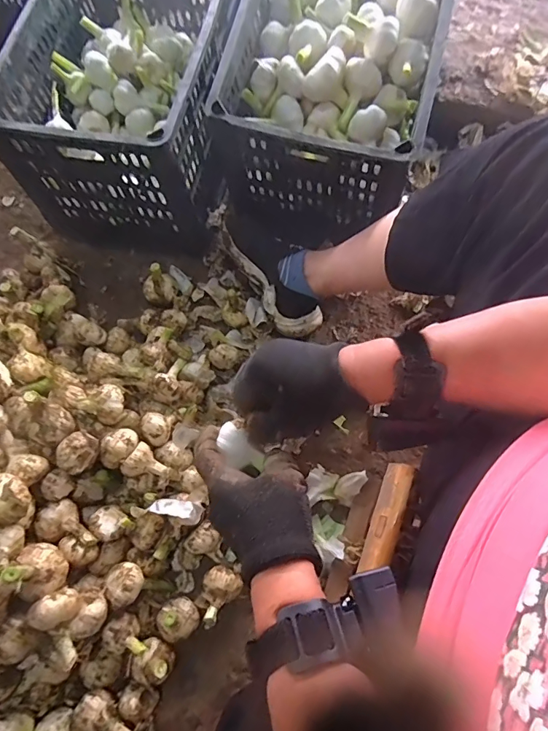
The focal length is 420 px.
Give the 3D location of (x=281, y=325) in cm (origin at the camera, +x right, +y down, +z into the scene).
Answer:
(1.3, -6.0, 68.3)

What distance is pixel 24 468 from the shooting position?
50.9 centimetres

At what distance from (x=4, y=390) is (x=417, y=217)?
0.546 m

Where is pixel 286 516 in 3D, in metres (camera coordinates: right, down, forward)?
(0.009, 0.106, 0.286)

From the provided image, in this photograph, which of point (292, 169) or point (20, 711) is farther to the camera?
point (292, 169)

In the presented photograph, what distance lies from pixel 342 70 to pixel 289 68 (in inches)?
3.07

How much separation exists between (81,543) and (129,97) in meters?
0.715

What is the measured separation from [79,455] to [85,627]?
0.202 m

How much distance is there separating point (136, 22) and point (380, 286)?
0.695 metres

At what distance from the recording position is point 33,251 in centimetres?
76.0

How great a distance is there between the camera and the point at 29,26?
2.305 ft

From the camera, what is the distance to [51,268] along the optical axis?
0.739 m

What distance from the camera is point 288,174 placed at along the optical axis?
685 mm

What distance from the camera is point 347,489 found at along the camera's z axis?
0.591 metres

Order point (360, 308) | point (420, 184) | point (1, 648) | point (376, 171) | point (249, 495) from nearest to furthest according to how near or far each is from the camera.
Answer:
1. point (249, 495)
2. point (1, 648)
3. point (376, 171)
4. point (360, 308)
5. point (420, 184)

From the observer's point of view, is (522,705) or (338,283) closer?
(522,705)

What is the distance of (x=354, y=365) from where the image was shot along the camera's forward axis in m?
0.326

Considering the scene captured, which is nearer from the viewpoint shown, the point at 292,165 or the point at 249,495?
the point at 249,495

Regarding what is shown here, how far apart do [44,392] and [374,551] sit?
1.607 feet

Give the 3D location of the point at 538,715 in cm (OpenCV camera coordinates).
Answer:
(9.5, 12.6, 13.9)

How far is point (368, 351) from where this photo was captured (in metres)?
0.331

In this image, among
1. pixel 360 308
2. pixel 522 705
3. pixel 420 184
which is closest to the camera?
pixel 522 705

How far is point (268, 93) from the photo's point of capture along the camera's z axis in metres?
0.706
